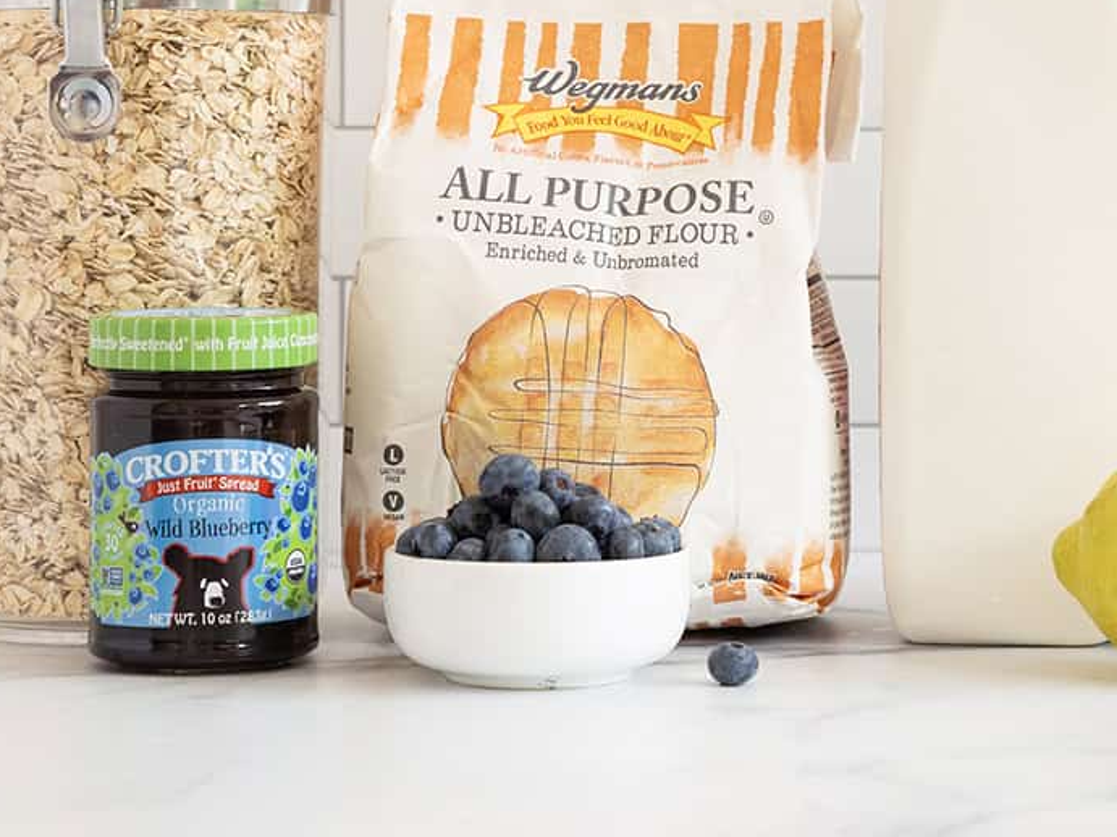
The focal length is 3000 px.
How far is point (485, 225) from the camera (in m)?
0.963
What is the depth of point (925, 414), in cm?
95.1
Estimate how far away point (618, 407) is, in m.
0.949
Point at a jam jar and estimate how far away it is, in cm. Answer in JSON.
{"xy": [204, 487], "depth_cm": 88.7}
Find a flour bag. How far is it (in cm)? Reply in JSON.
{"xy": [605, 257], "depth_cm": 96.4}
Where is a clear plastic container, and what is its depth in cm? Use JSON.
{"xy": [104, 181], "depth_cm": 92.7}
